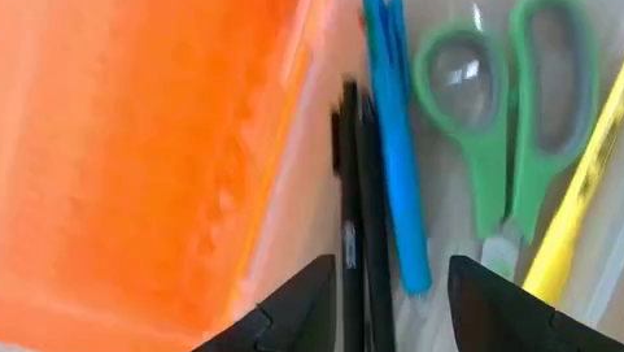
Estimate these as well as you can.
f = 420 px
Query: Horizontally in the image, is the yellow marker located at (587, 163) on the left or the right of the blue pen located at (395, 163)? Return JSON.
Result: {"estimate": "right"}
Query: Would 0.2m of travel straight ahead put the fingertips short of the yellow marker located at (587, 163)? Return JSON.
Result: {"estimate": false}
